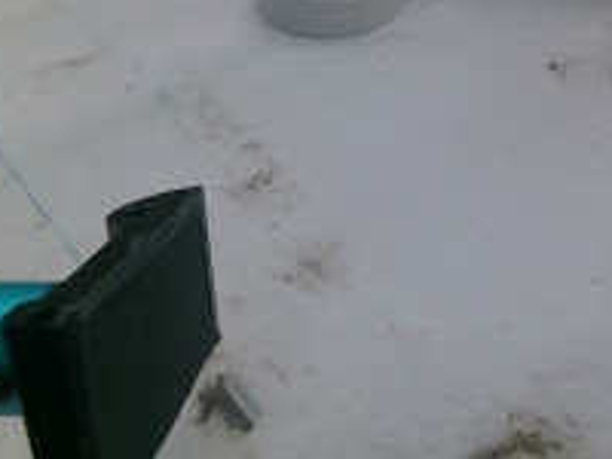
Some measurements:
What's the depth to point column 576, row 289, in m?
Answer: Its depth is about 0.167 m.
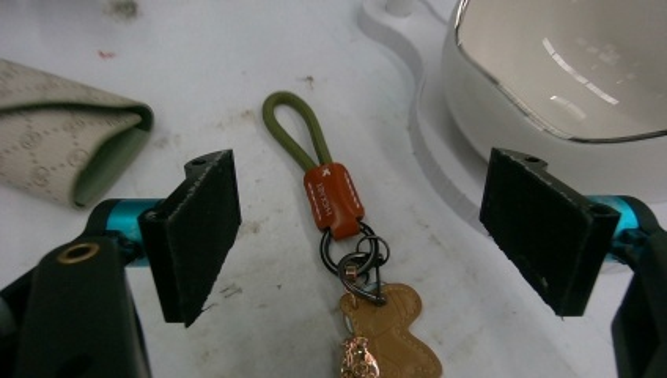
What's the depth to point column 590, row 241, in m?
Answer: Its depth is about 0.073 m.
